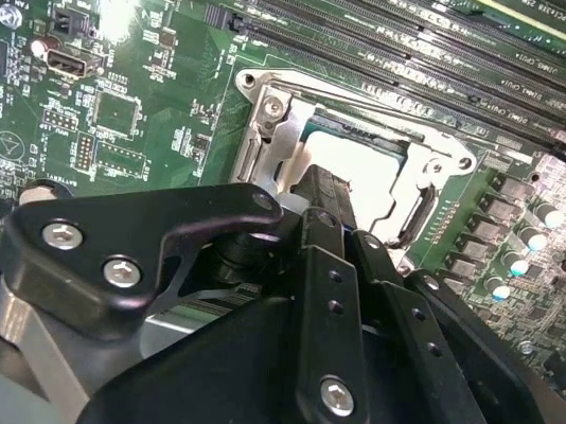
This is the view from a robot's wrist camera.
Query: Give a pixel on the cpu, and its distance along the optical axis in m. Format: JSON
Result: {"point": [364, 164], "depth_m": 0.17}
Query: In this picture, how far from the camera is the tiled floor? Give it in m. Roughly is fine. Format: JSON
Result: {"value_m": null}
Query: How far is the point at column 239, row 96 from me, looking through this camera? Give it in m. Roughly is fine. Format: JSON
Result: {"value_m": 0.17}
